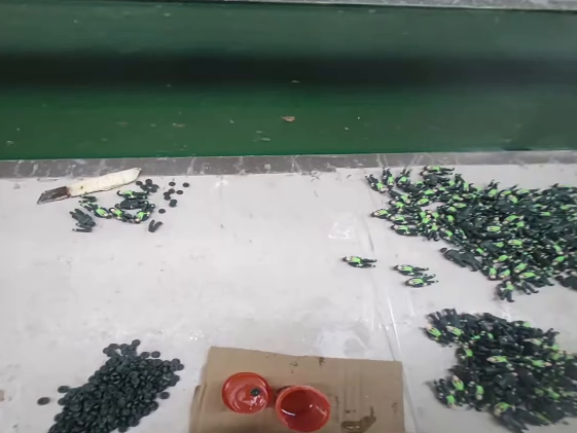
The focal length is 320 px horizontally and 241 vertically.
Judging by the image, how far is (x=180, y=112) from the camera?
16.19 inches

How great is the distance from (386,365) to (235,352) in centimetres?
12.7

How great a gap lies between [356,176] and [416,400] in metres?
0.292

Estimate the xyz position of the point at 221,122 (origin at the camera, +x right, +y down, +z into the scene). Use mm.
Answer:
(-84, -146, 411)

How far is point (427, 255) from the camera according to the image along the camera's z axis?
341 mm

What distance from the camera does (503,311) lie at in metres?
0.320

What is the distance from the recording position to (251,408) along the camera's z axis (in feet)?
0.632

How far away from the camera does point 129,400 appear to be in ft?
0.648

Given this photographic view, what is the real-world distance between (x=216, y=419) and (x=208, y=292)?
0.132m

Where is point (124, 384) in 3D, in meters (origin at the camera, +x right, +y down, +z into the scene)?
(-0.124, 0.169, 0.203)

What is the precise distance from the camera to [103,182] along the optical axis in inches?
12.40

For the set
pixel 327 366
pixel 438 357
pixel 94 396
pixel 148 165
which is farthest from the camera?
pixel 148 165

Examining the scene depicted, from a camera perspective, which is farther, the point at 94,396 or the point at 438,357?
the point at 438,357

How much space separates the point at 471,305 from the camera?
0.317 m

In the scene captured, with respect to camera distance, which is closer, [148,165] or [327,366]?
[327,366]

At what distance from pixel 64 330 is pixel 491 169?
1.643 feet

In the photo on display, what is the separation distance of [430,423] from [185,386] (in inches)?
7.87

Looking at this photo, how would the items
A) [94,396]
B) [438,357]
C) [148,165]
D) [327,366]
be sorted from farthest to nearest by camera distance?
[148,165] > [438,357] > [327,366] > [94,396]

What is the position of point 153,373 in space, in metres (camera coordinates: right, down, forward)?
(-0.105, 0.163, 0.214)

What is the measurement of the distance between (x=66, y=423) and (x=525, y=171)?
1.871ft

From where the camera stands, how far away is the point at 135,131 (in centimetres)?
37.8

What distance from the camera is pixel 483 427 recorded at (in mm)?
244

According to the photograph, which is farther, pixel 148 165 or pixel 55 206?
pixel 148 165
